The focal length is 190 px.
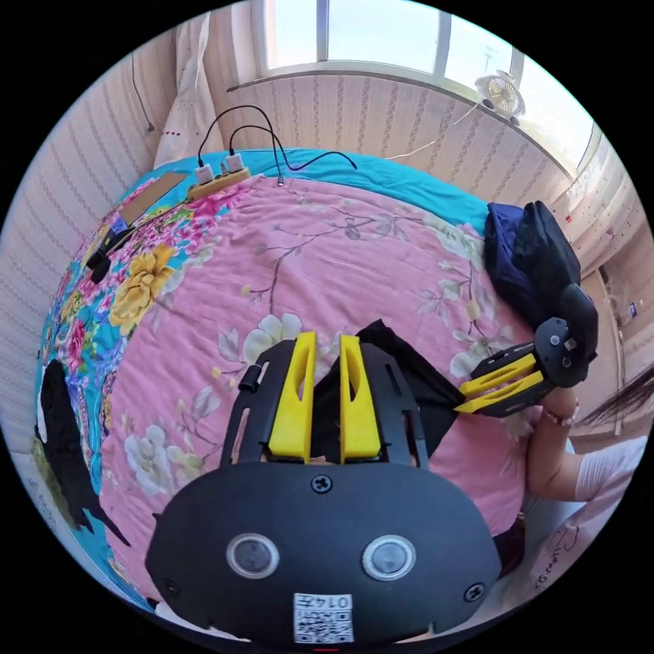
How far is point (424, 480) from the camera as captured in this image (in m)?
0.045

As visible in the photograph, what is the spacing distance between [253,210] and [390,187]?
36.3 centimetres

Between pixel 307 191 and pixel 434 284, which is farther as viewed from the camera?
pixel 307 191

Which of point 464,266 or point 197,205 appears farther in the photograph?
point 197,205

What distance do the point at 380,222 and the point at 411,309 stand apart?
21.4cm

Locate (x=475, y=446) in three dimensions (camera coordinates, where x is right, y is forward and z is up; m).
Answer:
(0.234, 0.221, -0.179)

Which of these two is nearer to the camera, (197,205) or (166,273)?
(166,273)

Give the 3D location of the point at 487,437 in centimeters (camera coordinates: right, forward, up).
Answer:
(26.4, 22.4, -17.2)

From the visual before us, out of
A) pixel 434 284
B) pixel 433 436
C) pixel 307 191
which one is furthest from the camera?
pixel 307 191

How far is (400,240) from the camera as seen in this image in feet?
1.163

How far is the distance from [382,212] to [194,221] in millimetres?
502

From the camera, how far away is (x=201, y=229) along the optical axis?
0.390 m

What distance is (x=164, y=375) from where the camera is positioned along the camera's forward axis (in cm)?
25.3

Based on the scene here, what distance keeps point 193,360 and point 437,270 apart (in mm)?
468

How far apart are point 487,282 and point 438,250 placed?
129 mm

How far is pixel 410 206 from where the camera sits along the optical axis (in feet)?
1.284

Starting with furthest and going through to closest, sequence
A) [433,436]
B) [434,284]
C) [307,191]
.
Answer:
[307,191], [434,284], [433,436]

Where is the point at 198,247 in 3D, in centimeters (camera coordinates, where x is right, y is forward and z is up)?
(-30.6, 36.4, 20.4)

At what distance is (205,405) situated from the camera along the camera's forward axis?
23.9 centimetres

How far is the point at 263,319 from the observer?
285 mm

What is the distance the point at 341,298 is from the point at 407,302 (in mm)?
112

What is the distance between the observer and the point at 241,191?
432 mm

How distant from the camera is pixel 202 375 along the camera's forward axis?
0.255 meters
